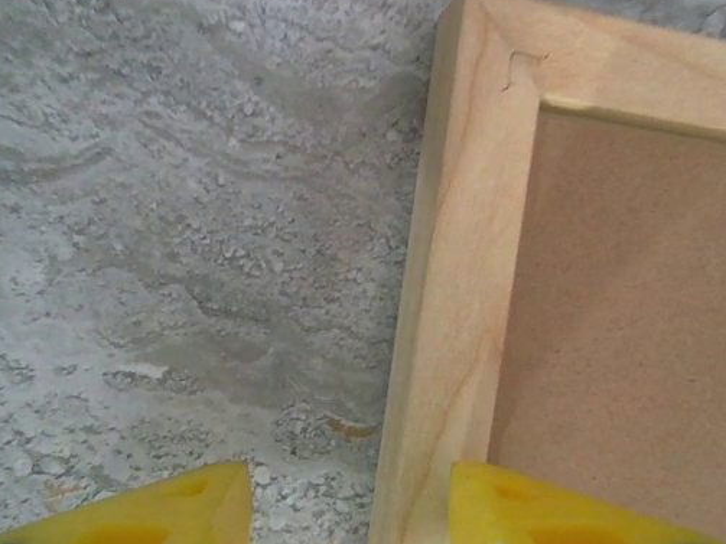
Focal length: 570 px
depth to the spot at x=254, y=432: 10.4 cm.
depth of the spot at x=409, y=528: 9.5 cm.
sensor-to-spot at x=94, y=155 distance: 9.5 cm.
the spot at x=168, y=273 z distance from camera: 9.9 cm.
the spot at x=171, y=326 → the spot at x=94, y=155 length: 3.2 cm.
